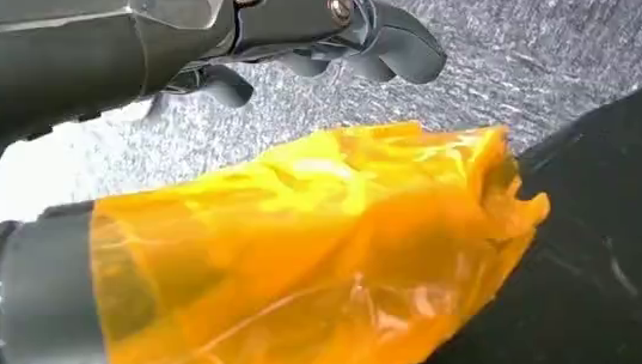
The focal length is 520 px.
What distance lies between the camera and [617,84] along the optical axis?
0.47 m

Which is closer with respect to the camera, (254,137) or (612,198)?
(612,198)

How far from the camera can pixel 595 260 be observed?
86 millimetres

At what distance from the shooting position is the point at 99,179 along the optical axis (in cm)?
97.8

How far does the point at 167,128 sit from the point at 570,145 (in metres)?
0.81

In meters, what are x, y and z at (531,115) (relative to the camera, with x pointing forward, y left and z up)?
(0.515, -0.204, 0.064)

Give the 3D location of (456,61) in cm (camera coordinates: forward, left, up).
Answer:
(56.1, -14.3, 12.7)

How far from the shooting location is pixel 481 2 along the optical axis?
1.786 feet

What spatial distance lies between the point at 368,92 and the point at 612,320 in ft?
1.85

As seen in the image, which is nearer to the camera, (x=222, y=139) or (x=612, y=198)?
(x=612, y=198)

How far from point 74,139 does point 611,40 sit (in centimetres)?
93.9

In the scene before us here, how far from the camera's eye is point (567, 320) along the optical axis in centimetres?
7.6

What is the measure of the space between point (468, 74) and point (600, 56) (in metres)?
0.12

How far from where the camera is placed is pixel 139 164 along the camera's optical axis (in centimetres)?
90.4

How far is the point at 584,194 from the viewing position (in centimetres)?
9.9

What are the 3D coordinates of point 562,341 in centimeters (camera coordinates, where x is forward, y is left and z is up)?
(7.3, -3.4, -2.2)

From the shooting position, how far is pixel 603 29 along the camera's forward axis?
1.566ft

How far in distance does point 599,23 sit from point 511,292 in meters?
0.48

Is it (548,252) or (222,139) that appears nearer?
(548,252)

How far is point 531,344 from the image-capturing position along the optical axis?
0.07m

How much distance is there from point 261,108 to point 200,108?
12.8cm
